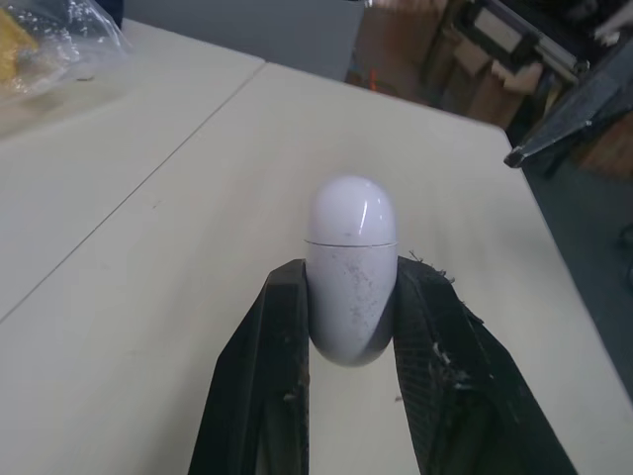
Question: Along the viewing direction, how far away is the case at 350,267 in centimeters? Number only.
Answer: 7.8

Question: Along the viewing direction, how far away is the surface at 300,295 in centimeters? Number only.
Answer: 7.6

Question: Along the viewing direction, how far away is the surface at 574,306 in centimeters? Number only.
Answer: 33.7

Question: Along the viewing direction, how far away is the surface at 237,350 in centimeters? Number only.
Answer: 6.7

